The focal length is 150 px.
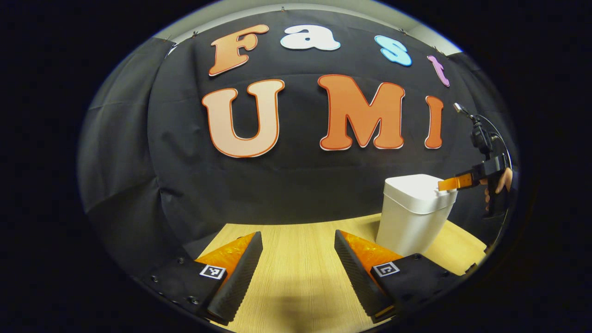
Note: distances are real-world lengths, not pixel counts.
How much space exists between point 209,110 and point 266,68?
0.857 ft

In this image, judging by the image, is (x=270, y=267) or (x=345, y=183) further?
(x=345, y=183)

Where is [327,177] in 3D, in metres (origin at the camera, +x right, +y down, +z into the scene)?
(0.113, 0.035, 0.548)

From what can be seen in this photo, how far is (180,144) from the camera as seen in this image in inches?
16.98

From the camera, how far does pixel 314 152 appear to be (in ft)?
1.685

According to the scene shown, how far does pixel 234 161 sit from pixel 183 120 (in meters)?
0.288

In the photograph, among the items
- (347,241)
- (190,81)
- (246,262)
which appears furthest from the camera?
(190,81)

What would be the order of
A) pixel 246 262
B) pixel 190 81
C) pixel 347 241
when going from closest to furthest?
pixel 246 262 → pixel 347 241 → pixel 190 81

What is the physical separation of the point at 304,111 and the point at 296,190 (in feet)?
1.079

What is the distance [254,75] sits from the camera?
1.313 ft

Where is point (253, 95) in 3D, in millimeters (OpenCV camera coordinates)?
(-146, -282, 429)

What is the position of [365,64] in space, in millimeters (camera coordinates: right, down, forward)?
(258, -452, 379)

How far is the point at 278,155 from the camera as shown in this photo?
1.670 ft

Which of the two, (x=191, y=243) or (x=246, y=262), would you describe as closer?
(x=246, y=262)

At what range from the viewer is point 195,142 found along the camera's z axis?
0.461 m

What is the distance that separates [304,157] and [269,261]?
0.439 m

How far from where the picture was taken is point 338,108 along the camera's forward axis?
1.508 feet

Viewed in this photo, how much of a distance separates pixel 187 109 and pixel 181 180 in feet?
1.049

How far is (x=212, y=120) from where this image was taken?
17.40 inches

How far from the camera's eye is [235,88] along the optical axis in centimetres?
41.2

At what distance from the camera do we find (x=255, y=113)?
17.86 inches

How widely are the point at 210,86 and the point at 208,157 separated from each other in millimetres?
310

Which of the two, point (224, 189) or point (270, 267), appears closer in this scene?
point (270, 267)
